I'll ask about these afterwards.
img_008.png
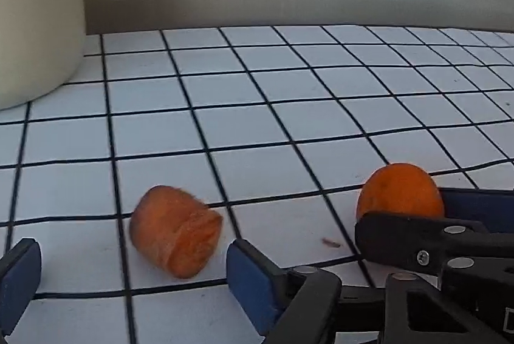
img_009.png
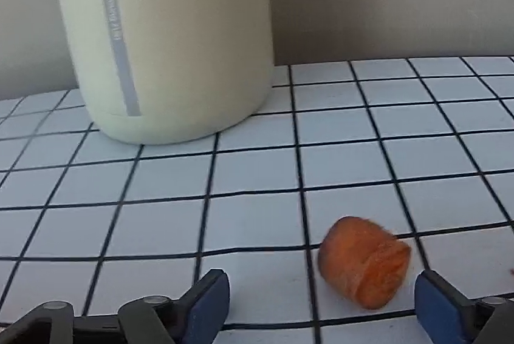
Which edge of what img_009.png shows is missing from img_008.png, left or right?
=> Left
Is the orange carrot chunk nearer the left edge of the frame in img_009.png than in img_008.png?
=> No
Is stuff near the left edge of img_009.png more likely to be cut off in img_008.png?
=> Yes
